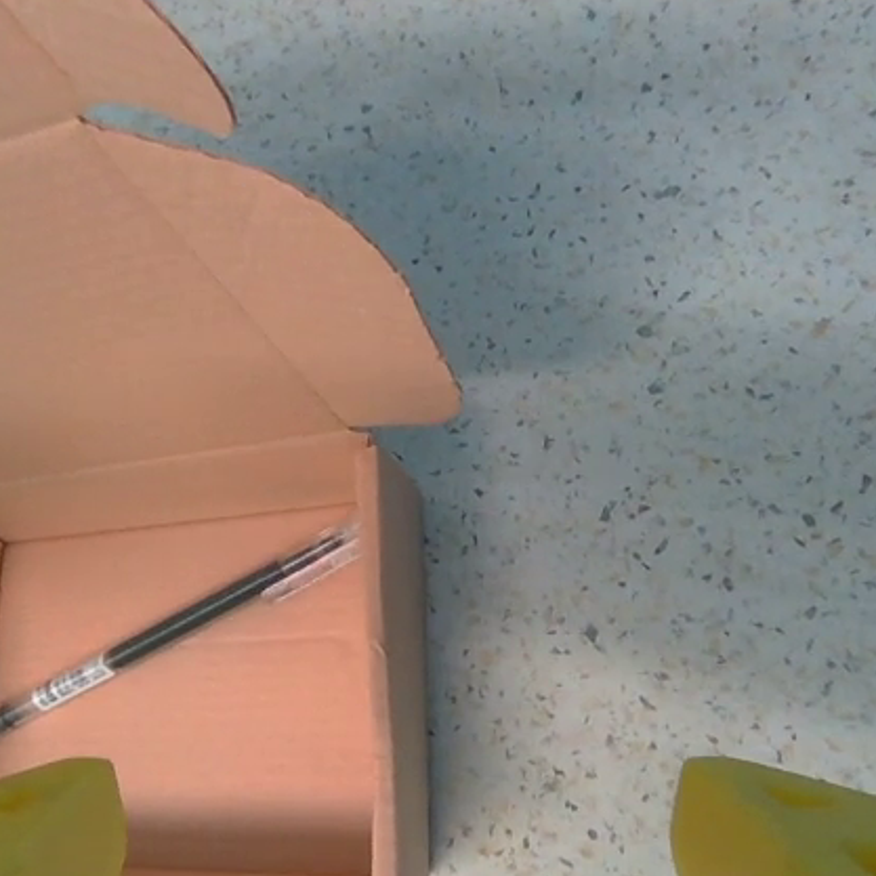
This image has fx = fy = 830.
Q: Would the lid at pixel <66, 339> need a longer hook than the pen at pixel <160, 633> to pull it in to the camera?
A. yes B. no
A: B. no
Q: Applying a synthetic depth-of-field filter focused right near the lens, which would lose less detail, the pen at pixel <160, 633> or the lid at pixel <66, 339>?
A. the pen B. the lid
A: B. the lid
